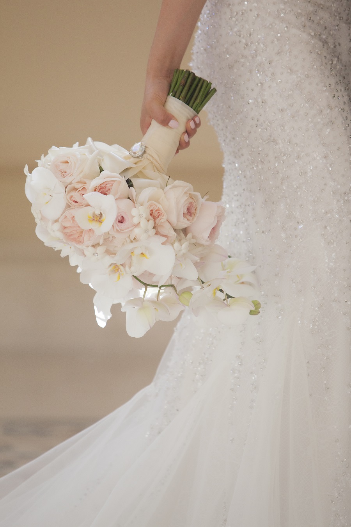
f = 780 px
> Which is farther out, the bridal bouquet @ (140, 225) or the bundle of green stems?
the bundle of green stems
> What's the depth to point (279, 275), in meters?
1.191 meters
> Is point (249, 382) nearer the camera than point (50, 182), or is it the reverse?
point (50, 182)
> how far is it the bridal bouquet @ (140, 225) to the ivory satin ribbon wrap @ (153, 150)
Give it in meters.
0.168 meters
